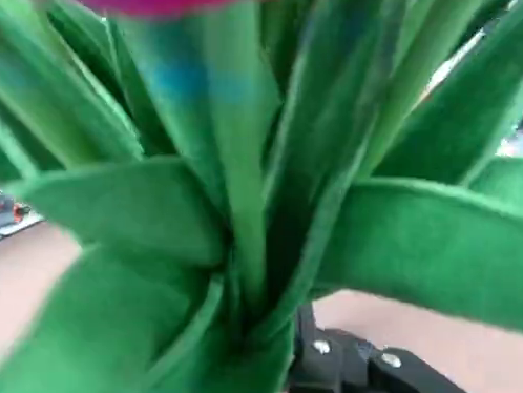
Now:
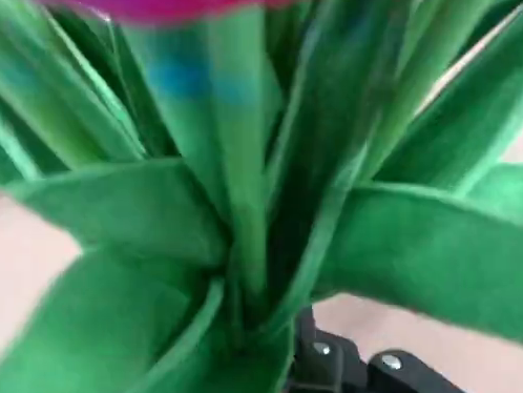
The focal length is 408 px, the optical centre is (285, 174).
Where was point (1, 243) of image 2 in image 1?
out of view
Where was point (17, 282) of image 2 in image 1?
out of view
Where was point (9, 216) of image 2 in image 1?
out of view
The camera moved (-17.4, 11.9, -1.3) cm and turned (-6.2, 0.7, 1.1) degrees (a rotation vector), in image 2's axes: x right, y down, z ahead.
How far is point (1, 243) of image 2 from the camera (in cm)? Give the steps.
Same point in image 1: out of view, so can't triangulate
Depth ≈ 64.8 cm
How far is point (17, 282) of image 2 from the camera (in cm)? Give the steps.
Same point in image 1: out of view, so can't triangulate
Depth ≈ 63.6 cm
